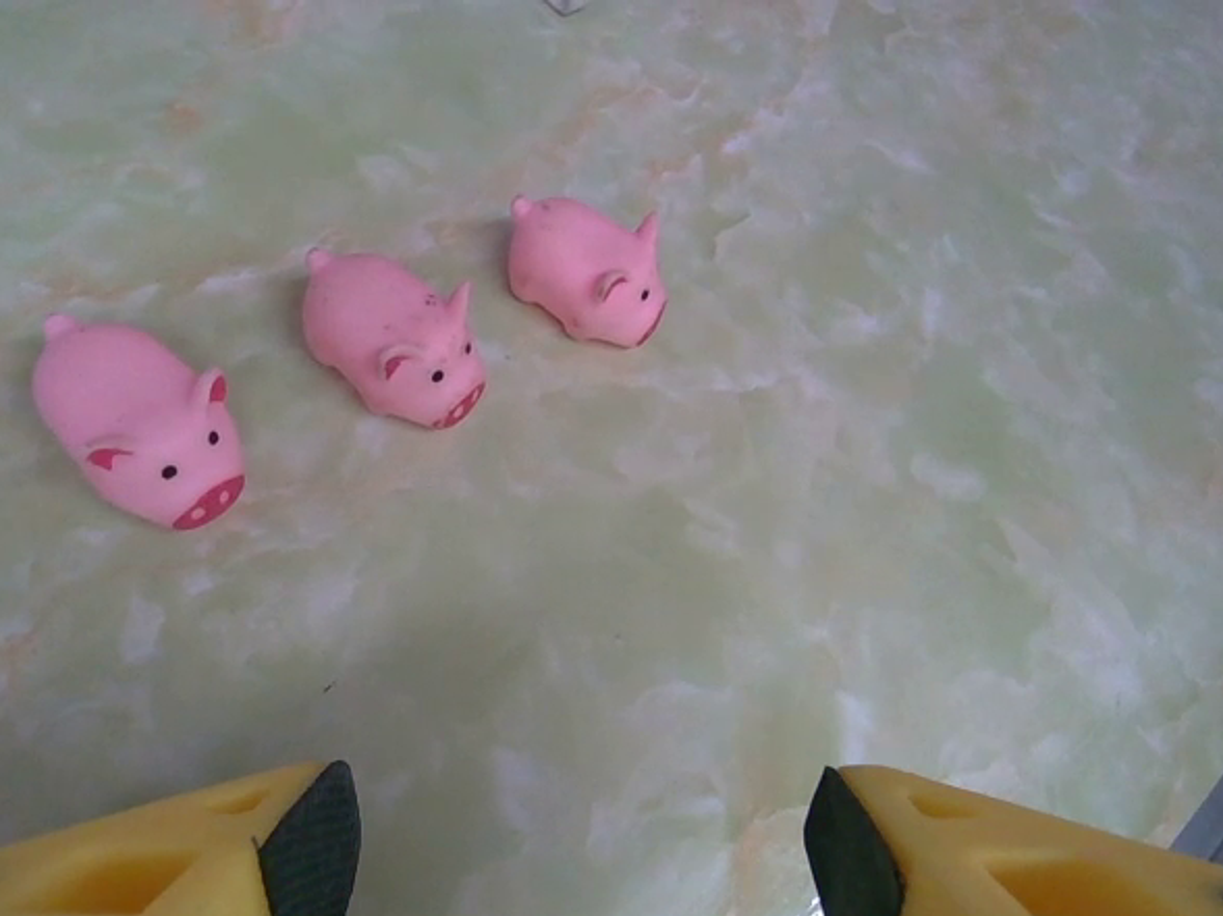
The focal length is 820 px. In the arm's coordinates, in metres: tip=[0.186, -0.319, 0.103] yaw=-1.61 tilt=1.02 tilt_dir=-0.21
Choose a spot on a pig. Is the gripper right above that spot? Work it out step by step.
Pig: pixel (146, 424)
Where the gripper would land: (470, 827)
Gap right in the picture ≈ -0.076 m
Gap up in the picture ≈ 0.069 m
Picture right, in the arm's axes = (cos(yaw), sin(yaw)) = (cos(-1.61), sin(-1.61)) = (-0.039, -0.999)
Picture up, in the arm's axes = (-sin(yaw), cos(yaw)) = (0.999, -0.039)
Move = gap right * picture right + gap up * picture up = -0.076 * (-0.039, -0.999) + 0.069 * (0.999, -0.039) = (0.072, 0.073) m
New position = tip + move = (0.186, -0.319) + (0.072, 0.073) = (0.258, -0.246) m
Length of the move = sqrt(0.072^2 + 0.073^2) = 0.103 m
Lined up (within 0.02 m)? 0.103 >= 0.02, so no
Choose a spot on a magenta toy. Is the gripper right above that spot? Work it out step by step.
Magenta toy: pixel (381, 327)
Where the gripper would land: (470, 827)
Gap right in the picture ≈ -0.033 m
Gap up in the picture ≈ 0.104 m
Picture right, in the arm's axes = (cos(yaw), sin(yaw)) = (cos(-1.61), sin(-1.61)) = (-0.039, -0.999)
Picture up, in the arm's axes = (-sin(yaw), cos(yaw)) = (0.999, -0.039)
Move = gap right * picture right + gap up * picture up = -0.033 * (-0.039, -0.999) + 0.104 * (0.999, -0.039) = (0.105, 0.029) m
New position = tip + move = (0.186, -0.319) + (0.105, 0.029) = (0.291, -0.290) m
Length of the move = sqrt(0.105^2 + 0.029^2) = 0.109 m
Lined up (within 0.02 m)? 0.109 >= 0.02, so no
